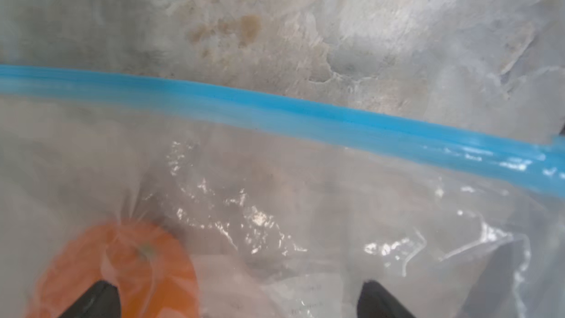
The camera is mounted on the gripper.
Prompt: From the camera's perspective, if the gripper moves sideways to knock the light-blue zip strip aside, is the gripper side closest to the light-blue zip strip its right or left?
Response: Right

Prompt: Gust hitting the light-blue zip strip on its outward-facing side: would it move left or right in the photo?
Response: Left

